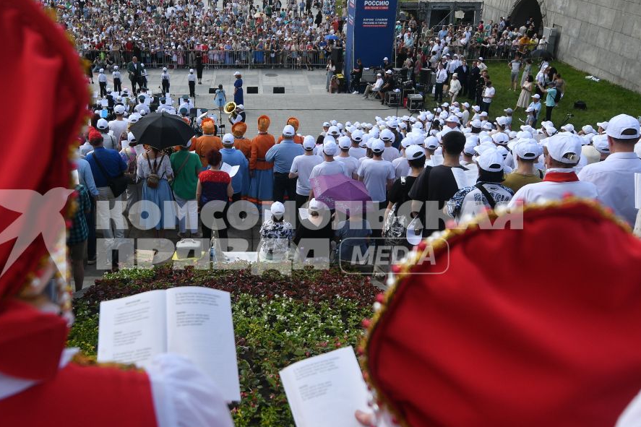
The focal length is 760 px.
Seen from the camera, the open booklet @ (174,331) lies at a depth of 1.94 meters.
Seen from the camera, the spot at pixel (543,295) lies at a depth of 1.23 meters.
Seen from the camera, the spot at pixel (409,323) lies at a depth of 1.27 meters.
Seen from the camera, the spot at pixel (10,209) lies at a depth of 1.17 meters.
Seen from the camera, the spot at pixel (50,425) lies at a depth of 1.26 meters.
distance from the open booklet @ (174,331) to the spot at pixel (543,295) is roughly 0.98 meters
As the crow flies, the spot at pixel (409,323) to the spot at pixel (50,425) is 0.62 meters.
